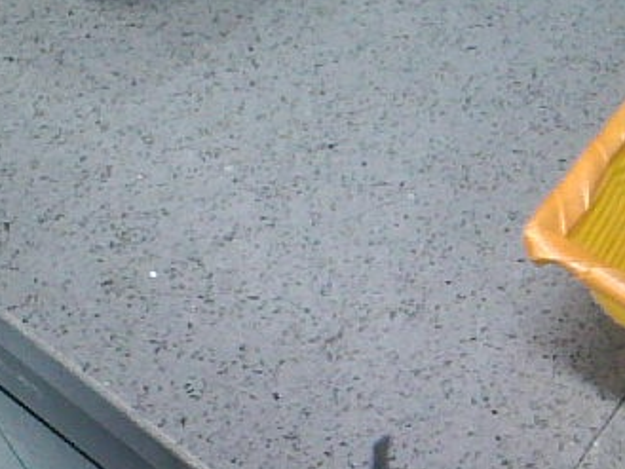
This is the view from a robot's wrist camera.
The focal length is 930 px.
Looking through the camera, the point at (105, 251) is about thirty-nine centimetres away.
Looking through the camera, the point at (356, 57) is about forty-six centimetres away.
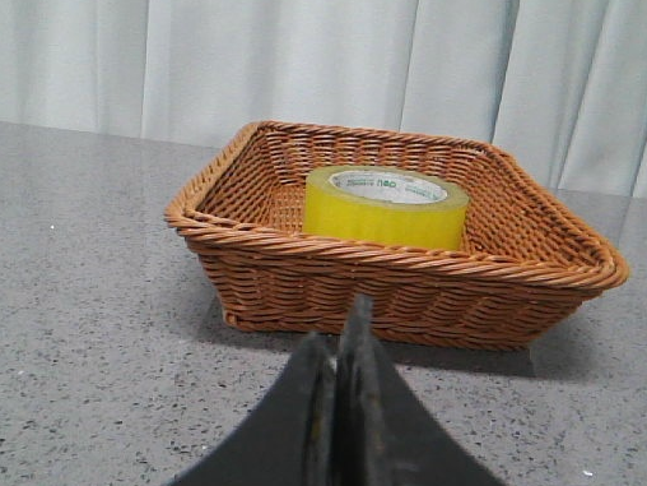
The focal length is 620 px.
Looking through the camera, the point at (592, 345) is about thirty-eight centimetres away.
Looking through the camera, the point at (359, 211) is about thirty-eight centimetres away.
